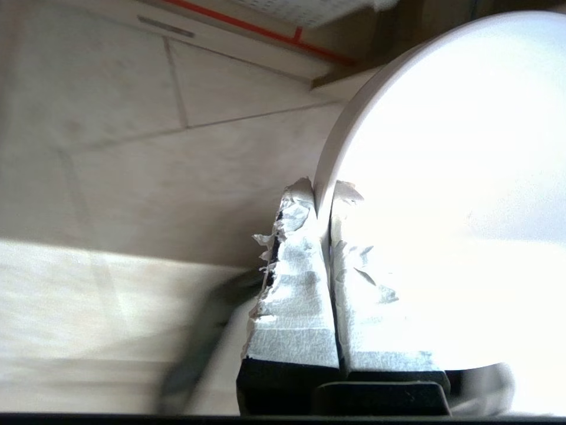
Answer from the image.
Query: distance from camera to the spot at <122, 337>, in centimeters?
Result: 64.5
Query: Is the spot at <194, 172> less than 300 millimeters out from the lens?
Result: No
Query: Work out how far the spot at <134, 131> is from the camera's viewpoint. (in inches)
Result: 23.3
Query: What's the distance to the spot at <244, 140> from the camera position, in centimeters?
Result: 64.6
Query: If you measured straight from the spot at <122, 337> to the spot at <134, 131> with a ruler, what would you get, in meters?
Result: 0.343
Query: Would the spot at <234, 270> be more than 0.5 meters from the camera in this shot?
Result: Yes
